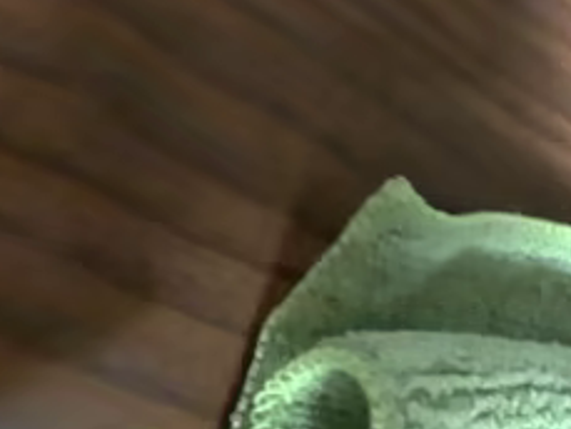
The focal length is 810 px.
Question: From the camera, how far is the surface at (243, 8)?
a. 3.3 cm
b. 23.0 cm
c. 6.3 cm
d. 12.1 cm
Answer: d

Question: From the camera, how far is the surface at (68, 66)?
a. 5.1 cm
b. 11.2 cm
c. 24.5 cm
Answer: b

Question: From the camera, how far is the surface at (125, 318)?
a. 2.5 cm
b. 1.1 cm
c. 12.2 cm
d. 5.5 cm
Answer: c

Question: From the camera, how far is the surface at (100, 320)?
a. 17.9 cm
b. 12.0 cm
Answer: b

Question: From the camera, how far is the surface at (18, 322)?
a. 18.5 cm
b. 11.5 cm
Answer: b

Question: From the camera, how far is the surface at (278, 208)?
a. 20.5 cm
b. 12.9 cm
c. 8.1 cm
Answer: b

